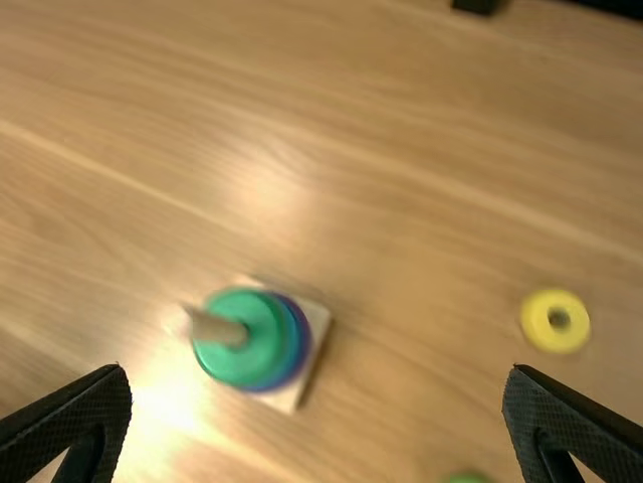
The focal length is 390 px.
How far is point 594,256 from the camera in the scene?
32.4 cm

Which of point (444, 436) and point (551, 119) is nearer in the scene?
point (444, 436)

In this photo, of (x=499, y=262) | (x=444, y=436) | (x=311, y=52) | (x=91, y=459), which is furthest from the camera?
(x=311, y=52)

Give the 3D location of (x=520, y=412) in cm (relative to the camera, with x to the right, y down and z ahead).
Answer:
(4.6, 3.8, 8.6)

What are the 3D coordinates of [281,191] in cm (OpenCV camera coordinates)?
(-3.1, -4.8, 36.1)

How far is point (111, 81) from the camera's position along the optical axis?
1.341 ft

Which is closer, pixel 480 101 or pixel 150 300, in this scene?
pixel 150 300

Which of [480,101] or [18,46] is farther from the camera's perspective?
[18,46]

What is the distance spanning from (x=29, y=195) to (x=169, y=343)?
0.693ft

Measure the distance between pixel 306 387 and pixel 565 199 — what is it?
0.27 meters

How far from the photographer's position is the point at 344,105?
37.9 centimetres

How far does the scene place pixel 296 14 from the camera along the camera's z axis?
1.351ft

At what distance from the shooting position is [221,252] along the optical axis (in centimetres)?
35.0

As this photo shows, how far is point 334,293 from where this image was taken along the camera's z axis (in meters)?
0.33

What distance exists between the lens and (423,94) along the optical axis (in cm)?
37.6

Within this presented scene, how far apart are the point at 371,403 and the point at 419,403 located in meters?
0.04

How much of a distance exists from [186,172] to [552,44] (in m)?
0.38

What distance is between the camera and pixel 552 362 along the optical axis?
0.999ft

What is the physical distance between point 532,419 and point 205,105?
39.0 centimetres

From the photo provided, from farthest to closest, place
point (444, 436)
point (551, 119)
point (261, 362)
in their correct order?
point (551, 119) → point (444, 436) → point (261, 362)

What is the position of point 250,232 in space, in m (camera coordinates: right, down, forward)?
(-0.058, -0.009, 0.352)

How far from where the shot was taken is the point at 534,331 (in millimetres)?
295

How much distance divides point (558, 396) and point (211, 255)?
1.018 feet
